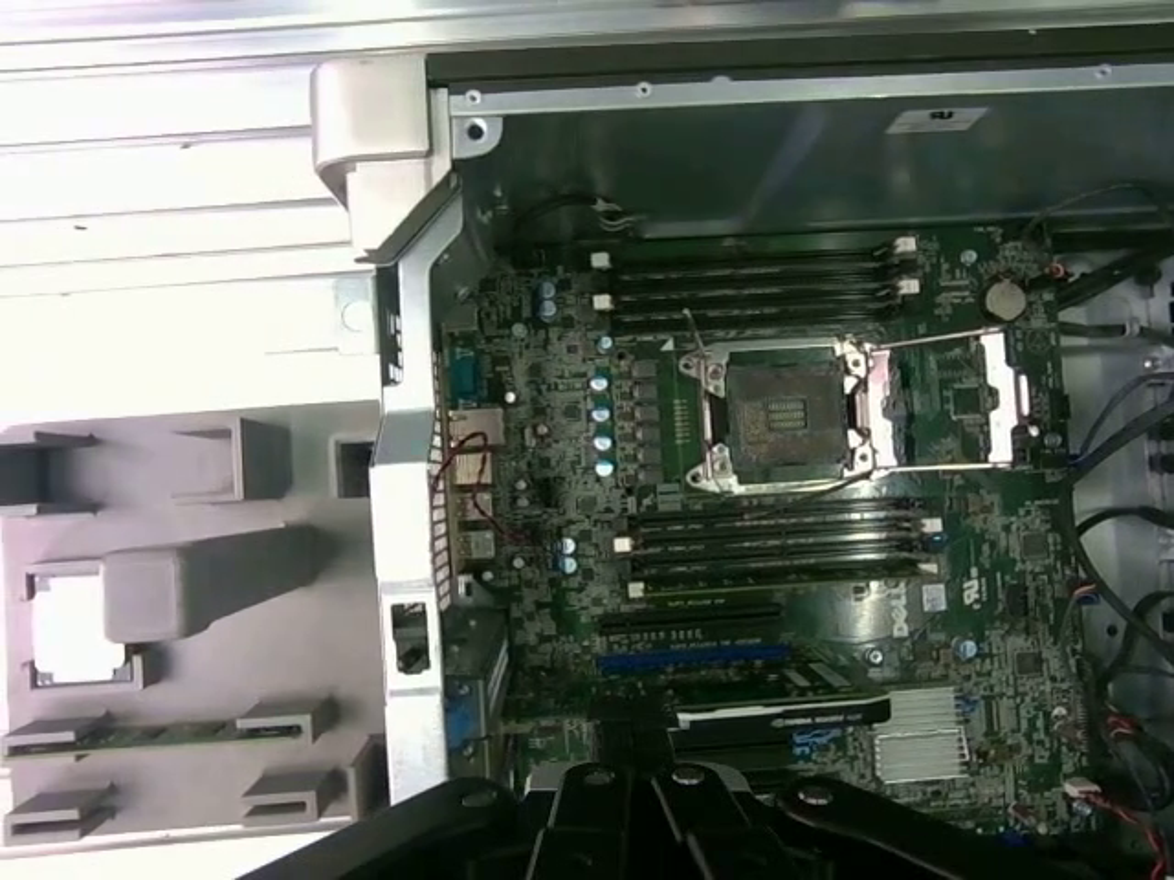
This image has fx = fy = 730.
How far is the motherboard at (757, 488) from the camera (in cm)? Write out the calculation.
True span ~ 27.1 cm
Endpoints: (748, 240), (770, 791)
Apparent span = sqrt((770 - 748)**2 + (791 - 240)**2) = 551 px
Distance = focal length * true span / apparent span = 730 * 27.1 / 551 = 35.9 cm
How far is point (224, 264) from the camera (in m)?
0.376
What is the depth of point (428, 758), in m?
0.202
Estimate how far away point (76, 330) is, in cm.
37.2
